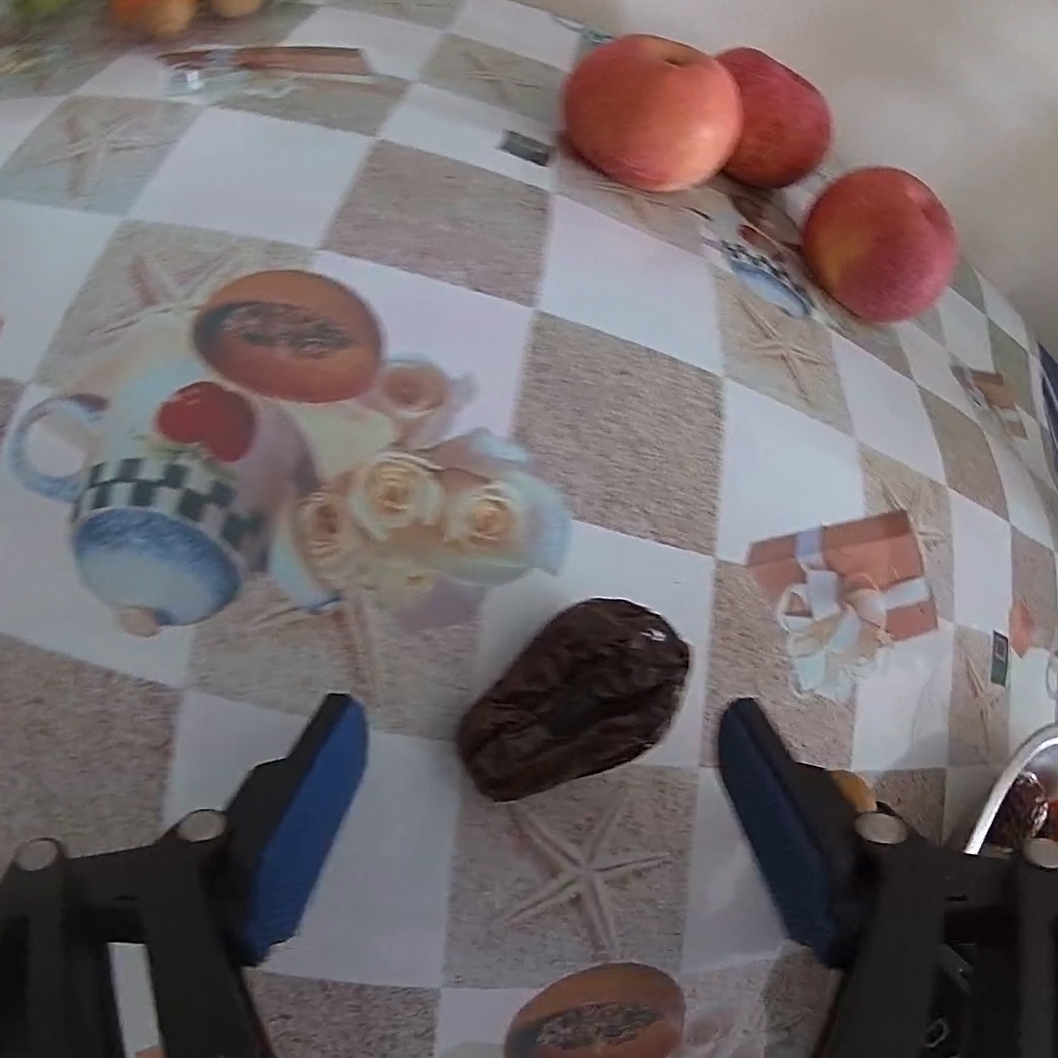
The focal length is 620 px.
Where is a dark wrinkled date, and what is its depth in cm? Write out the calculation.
Position in the image: (590, 694)
Opposite edges: (496, 800), (660, 617)
Size in the image = √((660 - 496)² + (800 - 617)²) = 246 px
Real size ≈ 5.3 cm
Distance = focal length · real size / size in the image = 620 · 5.3 / 246 = 13.4 cm
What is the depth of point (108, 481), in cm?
11.9
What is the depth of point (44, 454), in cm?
11.4
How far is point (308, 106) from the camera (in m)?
0.173
